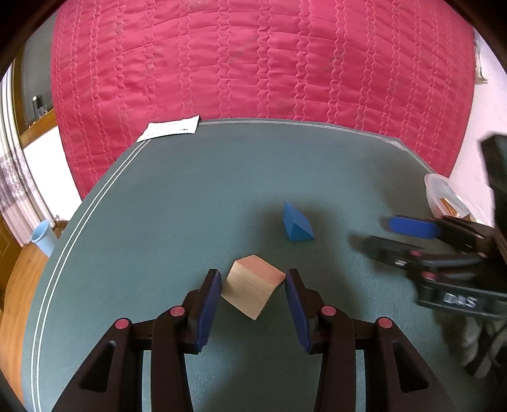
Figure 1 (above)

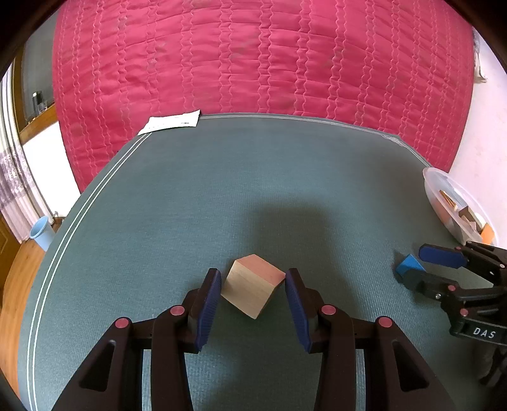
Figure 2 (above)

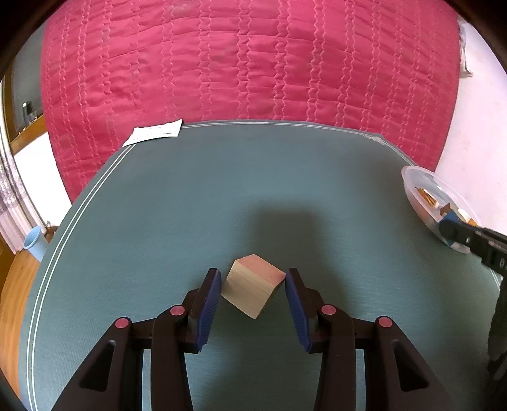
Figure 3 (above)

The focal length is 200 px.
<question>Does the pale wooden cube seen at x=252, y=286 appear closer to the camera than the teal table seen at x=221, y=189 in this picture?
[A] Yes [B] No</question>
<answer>[A]</answer>
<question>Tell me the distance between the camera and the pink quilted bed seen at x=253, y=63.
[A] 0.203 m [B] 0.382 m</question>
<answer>[B]</answer>
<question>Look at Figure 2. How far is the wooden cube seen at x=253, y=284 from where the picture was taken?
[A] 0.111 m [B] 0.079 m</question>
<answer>[A]</answer>
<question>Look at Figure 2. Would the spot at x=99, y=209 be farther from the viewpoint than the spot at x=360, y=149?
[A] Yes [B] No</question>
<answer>[B]</answer>
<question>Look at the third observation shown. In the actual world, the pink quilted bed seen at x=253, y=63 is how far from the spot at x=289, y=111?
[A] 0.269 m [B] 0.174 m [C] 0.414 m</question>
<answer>[B]</answer>
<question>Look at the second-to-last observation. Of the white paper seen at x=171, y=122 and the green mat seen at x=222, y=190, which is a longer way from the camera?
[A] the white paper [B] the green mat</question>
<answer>[A]</answer>
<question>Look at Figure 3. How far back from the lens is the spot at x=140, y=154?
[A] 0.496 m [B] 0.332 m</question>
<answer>[B]</answer>
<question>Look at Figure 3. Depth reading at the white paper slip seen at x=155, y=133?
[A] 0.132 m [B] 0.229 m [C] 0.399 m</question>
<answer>[C]</answer>
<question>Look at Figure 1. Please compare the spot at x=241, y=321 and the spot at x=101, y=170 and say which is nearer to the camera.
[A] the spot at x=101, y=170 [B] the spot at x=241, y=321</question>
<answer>[B]</answer>
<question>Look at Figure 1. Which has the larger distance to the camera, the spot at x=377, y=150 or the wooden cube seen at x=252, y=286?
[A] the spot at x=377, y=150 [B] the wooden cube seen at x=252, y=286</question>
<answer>[A]</answer>
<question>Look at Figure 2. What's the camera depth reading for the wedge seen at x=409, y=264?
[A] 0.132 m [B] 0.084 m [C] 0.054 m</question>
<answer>[A]</answer>
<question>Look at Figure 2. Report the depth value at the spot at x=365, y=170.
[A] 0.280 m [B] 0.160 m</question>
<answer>[A]</answer>
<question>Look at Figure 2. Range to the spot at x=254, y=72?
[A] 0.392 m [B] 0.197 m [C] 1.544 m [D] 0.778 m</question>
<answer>[A]</answer>
